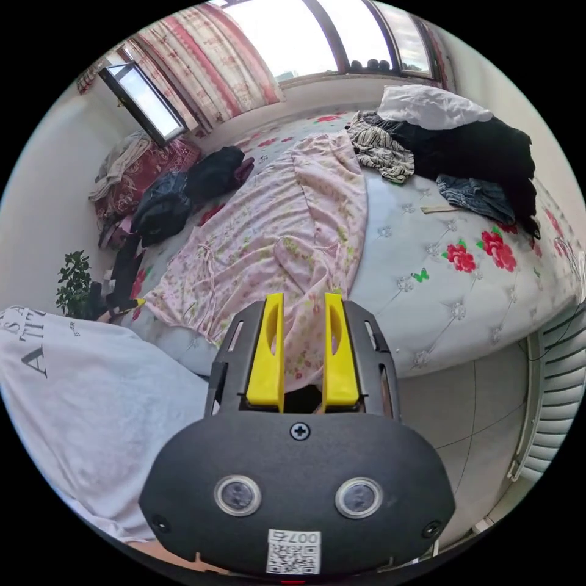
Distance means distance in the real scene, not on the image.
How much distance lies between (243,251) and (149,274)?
55.2 centimetres

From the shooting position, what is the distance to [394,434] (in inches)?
1.55

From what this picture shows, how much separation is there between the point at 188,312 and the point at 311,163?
0.685 m

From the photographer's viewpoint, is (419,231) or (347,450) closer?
(347,450)

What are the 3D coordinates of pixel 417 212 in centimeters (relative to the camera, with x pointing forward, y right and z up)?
(33.6, 31.2, 22.1)

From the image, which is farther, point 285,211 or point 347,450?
point 285,211

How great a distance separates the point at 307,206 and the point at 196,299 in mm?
397

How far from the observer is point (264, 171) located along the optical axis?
0.632m

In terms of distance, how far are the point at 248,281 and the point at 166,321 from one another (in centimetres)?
30.1

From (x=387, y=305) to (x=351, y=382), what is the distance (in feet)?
0.864

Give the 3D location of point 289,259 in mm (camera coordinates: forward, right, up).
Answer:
(381, -9, 90)

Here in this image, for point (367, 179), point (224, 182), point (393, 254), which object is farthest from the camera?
point (224, 182)

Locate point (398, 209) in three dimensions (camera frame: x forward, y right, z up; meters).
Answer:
(0.355, 0.266, 0.230)

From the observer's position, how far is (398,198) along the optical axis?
368 millimetres

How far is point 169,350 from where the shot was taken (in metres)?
0.400

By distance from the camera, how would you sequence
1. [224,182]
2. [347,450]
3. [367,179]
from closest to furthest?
1. [347,450]
2. [367,179]
3. [224,182]

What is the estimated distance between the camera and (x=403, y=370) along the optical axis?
0.802 ft

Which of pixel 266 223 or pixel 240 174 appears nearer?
pixel 266 223

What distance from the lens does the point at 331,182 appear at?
0.460 metres

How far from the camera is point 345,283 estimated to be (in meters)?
0.314

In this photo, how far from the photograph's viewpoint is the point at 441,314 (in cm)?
24.2

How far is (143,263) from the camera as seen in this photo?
69.4 centimetres

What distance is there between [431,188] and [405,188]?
95 millimetres
